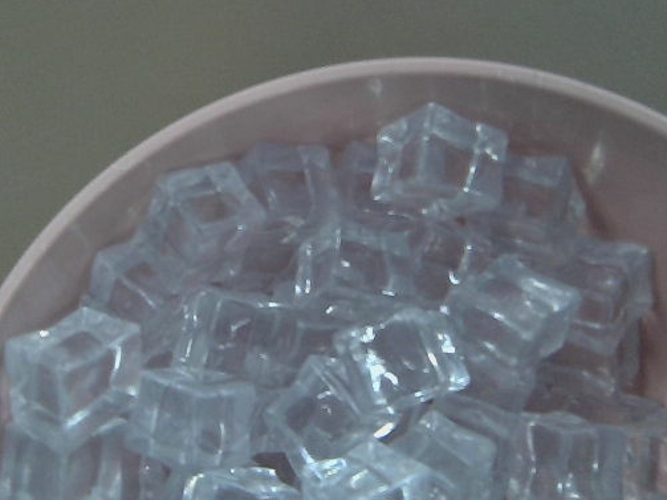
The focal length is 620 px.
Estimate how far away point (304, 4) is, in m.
0.232
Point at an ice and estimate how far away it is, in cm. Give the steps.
Pixel: (73, 373)
Opposite edges: (11, 384), (138, 368)
Size in pixels = sqrt((138 - 11)**2 + (384 - 368)**2) = 128 px
Real size ~ 2.8 cm
Depth = focal length * real size / size in pixels = 620 * 2.8 / 128 = 13.6 cm
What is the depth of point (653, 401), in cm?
17.3
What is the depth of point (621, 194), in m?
0.162
